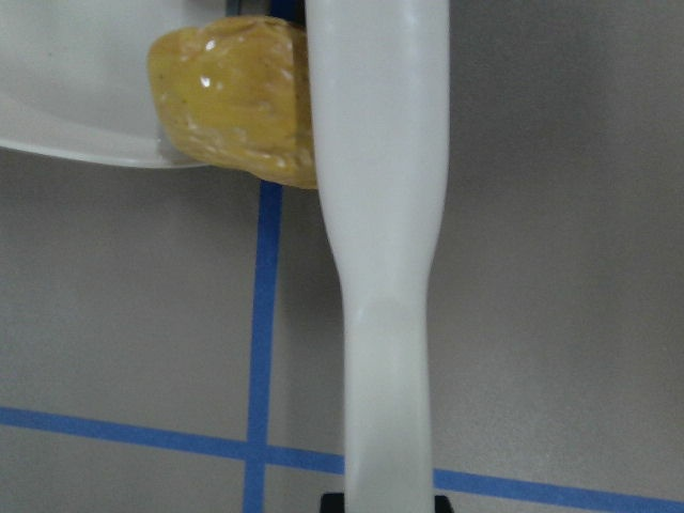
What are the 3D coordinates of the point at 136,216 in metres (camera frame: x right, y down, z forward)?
(-0.095, -0.018, 0.227)

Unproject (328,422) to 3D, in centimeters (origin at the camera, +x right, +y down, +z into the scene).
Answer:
(-0.7, 8.0, 23.5)

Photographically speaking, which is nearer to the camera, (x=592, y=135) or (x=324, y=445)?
(x=592, y=135)

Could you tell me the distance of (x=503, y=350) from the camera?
22.0cm

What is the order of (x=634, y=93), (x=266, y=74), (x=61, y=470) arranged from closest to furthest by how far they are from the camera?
1. (x=266, y=74)
2. (x=634, y=93)
3. (x=61, y=470)

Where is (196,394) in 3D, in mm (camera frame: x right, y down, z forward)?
(-72, 68, 240)

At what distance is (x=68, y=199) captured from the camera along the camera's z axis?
22.9 centimetres

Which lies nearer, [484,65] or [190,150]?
[190,150]

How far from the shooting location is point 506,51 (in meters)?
0.20

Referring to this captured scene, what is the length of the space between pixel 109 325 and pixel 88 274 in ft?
0.09

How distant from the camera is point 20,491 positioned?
0.856 ft

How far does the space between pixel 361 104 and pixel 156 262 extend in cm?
14.3

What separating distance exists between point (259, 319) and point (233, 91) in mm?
108

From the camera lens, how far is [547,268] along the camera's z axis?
212 mm

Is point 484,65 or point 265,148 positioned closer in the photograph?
point 265,148

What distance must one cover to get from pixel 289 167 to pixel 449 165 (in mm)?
76

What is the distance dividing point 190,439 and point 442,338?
0.440ft

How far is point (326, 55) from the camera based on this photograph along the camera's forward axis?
13.2cm

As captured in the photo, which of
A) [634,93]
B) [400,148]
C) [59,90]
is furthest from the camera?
[59,90]

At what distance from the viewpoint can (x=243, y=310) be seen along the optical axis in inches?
9.05

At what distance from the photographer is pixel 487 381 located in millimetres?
223

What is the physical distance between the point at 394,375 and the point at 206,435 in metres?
0.15

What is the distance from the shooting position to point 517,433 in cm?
22.6
